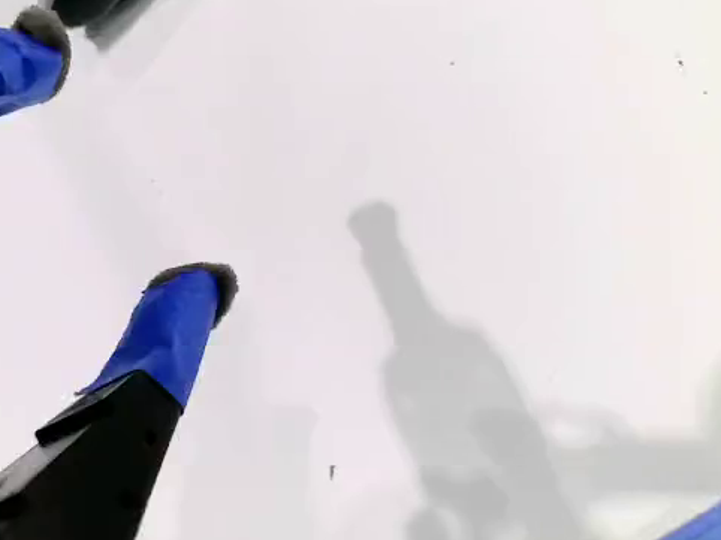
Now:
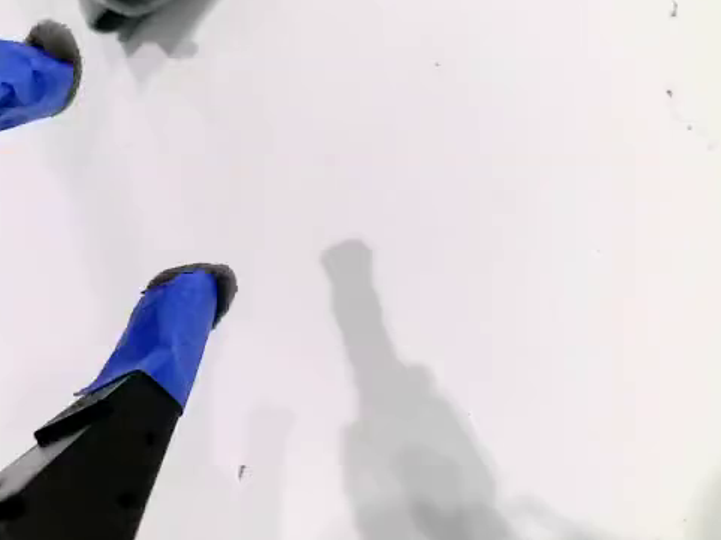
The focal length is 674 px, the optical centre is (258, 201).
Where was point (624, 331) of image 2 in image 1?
[660, 266]
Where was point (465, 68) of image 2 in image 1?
[470, 46]
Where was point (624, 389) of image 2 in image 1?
[668, 318]
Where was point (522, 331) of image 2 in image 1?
[566, 281]
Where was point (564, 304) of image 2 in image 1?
[601, 251]
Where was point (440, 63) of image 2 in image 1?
[444, 45]
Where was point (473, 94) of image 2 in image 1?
[482, 71]
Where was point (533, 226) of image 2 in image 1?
[560, 185]
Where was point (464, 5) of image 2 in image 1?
out of view
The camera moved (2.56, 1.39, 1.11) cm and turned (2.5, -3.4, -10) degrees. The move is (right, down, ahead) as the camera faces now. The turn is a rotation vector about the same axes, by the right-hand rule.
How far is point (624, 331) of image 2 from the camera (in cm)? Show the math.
Same point in image 1: (660, 266)
Lens distortion: small
Corrected for the turn = (660, 266) rotated by (-2.5, 3.4, 10) degrees = (698, 374)
Shift in x = 698 - 624 = 74 px
Pixels from centre = 698 - 258 = 440 px
Depth = (focal length * move right - pixels from centre * move ahead) / shift = (674 * 2.56 - 440 * 1.11) / 74 = (1725.44 - 488.4) / 74 = 1237.04 / 74 = 16.7 cm
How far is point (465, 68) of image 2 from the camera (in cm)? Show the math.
Same point in image 1: (470, 46)
Lens distortion: small
Corrected for the turn = (470, 46) rotated by (-2.5, 3.4, 10) degrees = (534, 117)
Shift in x = 534 - 465 = 69 px
Pixels from centre = 534 - 258 = 276 px
Depth = (focal length * move right - pixels from centre * move ahead) / shift = (674 * 2.56 - 276 * 1.11) / 69 = (1725.44 - 306.36) / 69 = 1419.08 / 69 = 20.6 cm
